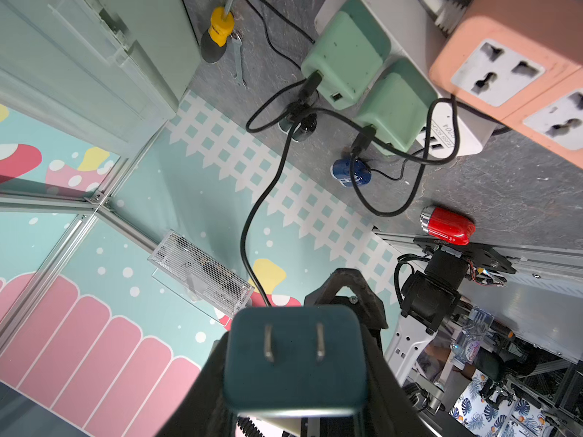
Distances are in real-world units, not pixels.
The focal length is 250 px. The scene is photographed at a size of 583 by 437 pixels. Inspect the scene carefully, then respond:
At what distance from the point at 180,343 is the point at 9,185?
1.787 feet

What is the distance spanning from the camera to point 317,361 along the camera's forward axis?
0.240 ft

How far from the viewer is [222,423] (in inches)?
2.75

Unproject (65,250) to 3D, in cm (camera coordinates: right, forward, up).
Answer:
(-64.7, 70.2, -8.5)

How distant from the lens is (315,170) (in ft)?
2.020

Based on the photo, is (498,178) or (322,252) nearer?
(498,178)

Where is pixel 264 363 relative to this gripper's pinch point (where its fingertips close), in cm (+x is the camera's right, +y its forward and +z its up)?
(-0.9, -2.3, 0.8)

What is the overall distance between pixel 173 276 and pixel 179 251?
58 mm

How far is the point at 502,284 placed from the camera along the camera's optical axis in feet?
1.550

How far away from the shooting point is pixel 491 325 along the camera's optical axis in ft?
2.621

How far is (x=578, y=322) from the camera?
1.437ft

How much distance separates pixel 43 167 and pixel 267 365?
2.330 feet

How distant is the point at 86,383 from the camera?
2.407 feet

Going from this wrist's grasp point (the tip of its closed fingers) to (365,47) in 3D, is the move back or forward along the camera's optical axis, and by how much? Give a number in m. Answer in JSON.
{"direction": "forward", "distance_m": 0.054}

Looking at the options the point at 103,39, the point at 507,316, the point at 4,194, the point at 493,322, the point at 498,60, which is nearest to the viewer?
the point at 498,60

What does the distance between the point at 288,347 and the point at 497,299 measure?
0.749 m

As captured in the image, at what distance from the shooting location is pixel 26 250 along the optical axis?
0.616m

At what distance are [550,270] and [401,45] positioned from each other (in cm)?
38.7

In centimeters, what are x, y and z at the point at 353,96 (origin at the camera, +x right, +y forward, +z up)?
(4.0, 15.5, 7.3)

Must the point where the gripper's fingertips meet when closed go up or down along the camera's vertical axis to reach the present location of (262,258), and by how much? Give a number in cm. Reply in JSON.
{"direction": "down", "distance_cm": 7.0}

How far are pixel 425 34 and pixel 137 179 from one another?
0.811 metres

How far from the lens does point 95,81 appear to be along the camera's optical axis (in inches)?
11.00

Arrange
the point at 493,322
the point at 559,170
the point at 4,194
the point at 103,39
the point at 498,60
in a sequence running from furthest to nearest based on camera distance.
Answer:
the point at 493,322, the point at 4,194, the point at 103,39, the point at 559,170, the point at 498,60

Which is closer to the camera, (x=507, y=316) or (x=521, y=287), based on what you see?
(x=521, y=287)

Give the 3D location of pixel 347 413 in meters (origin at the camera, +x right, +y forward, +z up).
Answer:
(0.015, 0.067, -0.049)

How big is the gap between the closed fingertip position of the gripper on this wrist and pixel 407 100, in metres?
0.159

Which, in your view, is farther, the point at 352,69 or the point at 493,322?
the point at 493,322
